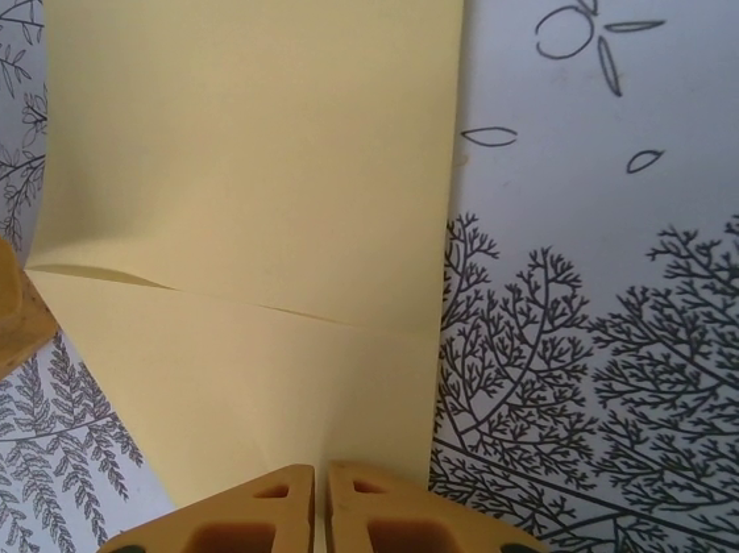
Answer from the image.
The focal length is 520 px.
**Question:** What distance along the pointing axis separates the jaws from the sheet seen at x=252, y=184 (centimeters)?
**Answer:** 2.4 cm or so.

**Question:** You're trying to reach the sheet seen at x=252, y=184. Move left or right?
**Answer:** Left for the sheet seen at x=252, y=184.

